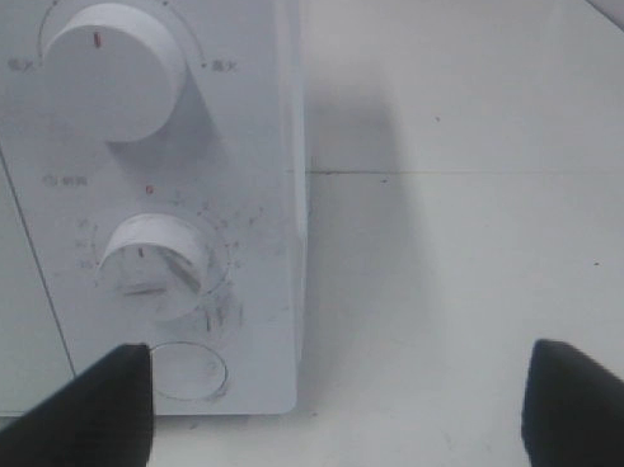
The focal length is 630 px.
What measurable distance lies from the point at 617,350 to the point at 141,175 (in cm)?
27.3

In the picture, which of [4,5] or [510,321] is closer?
[4,5]

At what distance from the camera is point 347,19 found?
2.730ft

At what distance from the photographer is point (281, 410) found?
0.947ft

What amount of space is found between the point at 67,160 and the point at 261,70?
73 millimetres

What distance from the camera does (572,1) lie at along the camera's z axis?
2.994 feet

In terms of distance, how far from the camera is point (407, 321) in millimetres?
365

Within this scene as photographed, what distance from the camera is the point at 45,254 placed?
23.8 cm

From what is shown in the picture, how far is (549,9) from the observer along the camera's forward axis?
882mm

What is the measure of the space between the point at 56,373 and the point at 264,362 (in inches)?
3.45

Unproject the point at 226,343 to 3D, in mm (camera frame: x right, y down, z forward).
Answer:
(-35, 45, 263)

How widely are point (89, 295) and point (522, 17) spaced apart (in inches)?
30.64

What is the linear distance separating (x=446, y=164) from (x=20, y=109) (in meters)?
0.373

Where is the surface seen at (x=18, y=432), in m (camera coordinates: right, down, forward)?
(-0.039, 0.026, 0.087)

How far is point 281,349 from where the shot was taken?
0.266 meters

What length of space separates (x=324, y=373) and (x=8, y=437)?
0.256 m

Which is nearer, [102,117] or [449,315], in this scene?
[102,117]

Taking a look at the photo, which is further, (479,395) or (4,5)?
(479,395)

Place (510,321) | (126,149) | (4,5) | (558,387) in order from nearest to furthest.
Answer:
(558,387)
(4,5)
(126,149)
(510,321)

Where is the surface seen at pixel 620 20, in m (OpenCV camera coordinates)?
(0.392, -0.270, 0.793)

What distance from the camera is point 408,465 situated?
288mm

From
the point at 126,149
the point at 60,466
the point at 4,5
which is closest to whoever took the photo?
the point at 60,466

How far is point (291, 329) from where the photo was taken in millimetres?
260
